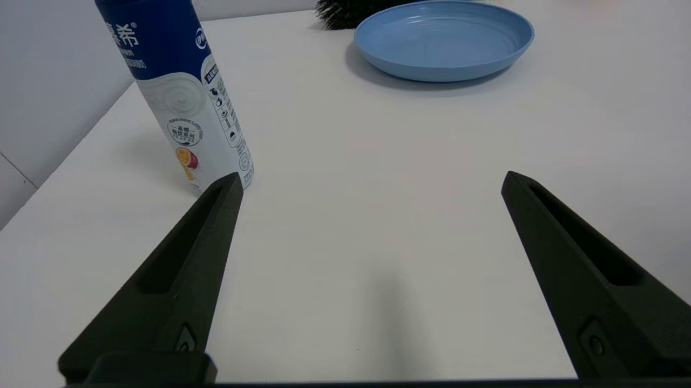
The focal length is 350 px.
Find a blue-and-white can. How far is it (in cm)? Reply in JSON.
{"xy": [154, 27], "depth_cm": 17.9}
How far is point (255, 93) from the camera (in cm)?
38.6
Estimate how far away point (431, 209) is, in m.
0.241
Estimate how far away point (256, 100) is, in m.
0.375
